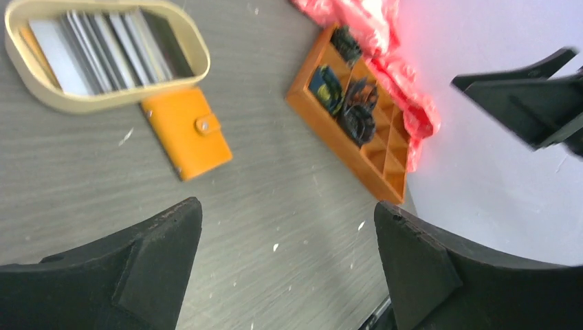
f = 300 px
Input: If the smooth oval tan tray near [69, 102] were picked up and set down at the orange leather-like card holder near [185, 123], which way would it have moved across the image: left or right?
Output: right
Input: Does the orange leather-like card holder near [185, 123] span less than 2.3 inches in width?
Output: No.
